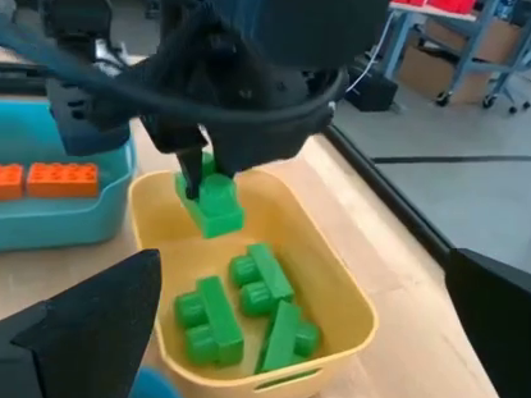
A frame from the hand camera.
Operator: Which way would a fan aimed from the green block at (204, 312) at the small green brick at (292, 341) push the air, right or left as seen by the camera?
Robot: right
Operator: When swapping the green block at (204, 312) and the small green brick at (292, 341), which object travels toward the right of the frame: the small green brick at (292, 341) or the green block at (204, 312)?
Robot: the green block
